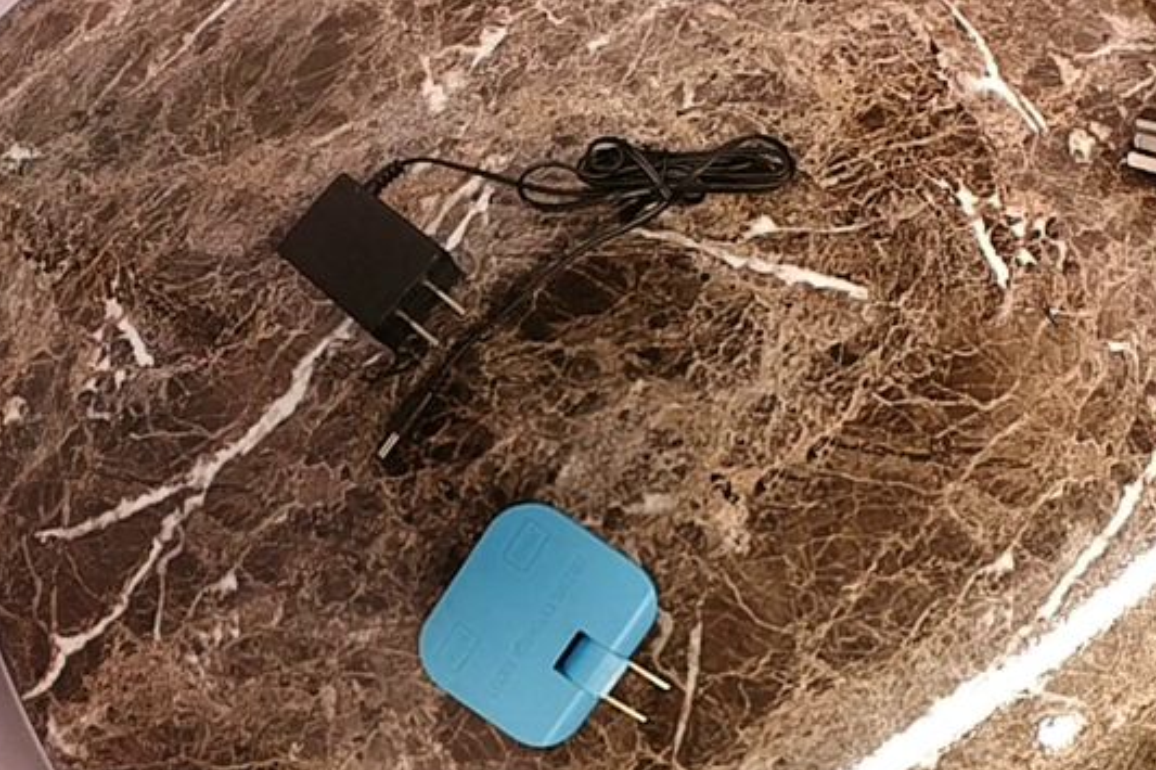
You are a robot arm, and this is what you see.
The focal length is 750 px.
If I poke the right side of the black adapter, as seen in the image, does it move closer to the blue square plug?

No.

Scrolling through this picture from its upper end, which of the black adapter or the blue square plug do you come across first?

The black adapter.

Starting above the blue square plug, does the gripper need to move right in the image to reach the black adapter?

No.

